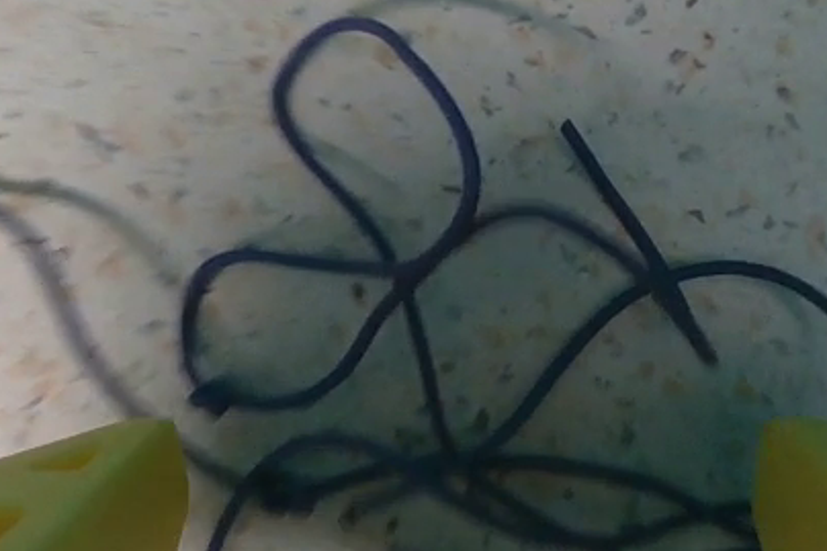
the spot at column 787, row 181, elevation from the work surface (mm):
0
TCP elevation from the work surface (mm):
15
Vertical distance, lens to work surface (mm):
110
